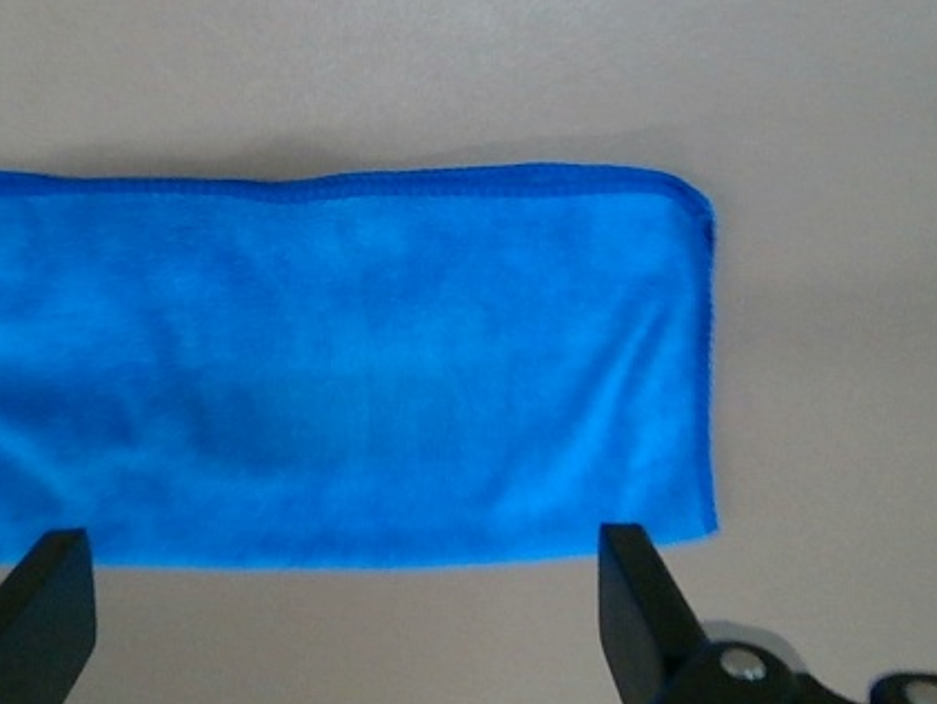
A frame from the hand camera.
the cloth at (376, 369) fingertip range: 152 mm
